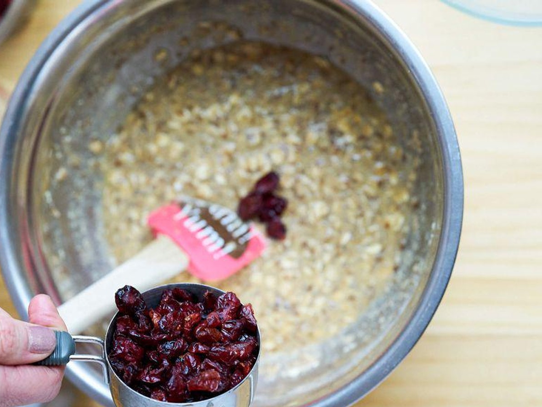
* **line length the measuring cup handle @ column 70, row 354 to the spot at column 535, row 251:** 28.7 centimetres.
* **the spot at column 173, row 183 to the spot at column 156, row 373 dist:** 19.7 centimetres.
* **sensor-to-measuring cup handle @ column 70, row 354 distance:** 44.0 centimetres.
* **nearer the camera, the spot at column 535, row 251 or the spot at column 156, row 373:** The spot at column 156, row 373.
